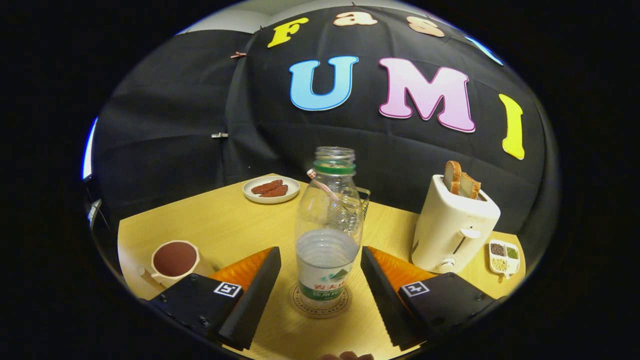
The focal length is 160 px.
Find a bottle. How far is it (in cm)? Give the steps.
Position in the image: (330, 211)
Endpoints: (295, 225), (361, 230)
Apparent span = sqrt((361 - 295)**2 + (230 - 225)**2) = 66 px
Physical span ~ 5.1 cm
Distance from the camera = focal length * physical span / apparent span = 160 * 5.1 / 66 = 12.4 cm
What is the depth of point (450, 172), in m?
0.228
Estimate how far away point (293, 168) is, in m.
0.734
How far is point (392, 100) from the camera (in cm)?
43.3
